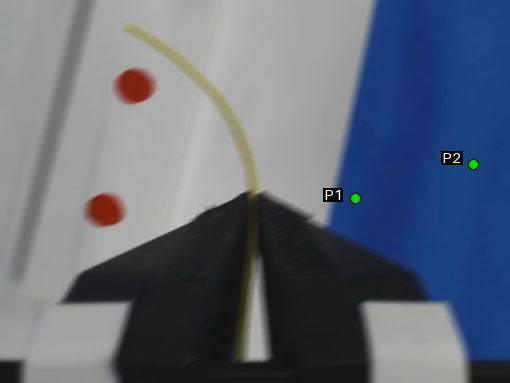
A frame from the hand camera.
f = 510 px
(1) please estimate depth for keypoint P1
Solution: 282 mm
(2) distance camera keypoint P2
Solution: 289 mm
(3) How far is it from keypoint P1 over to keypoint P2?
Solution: 73 mm
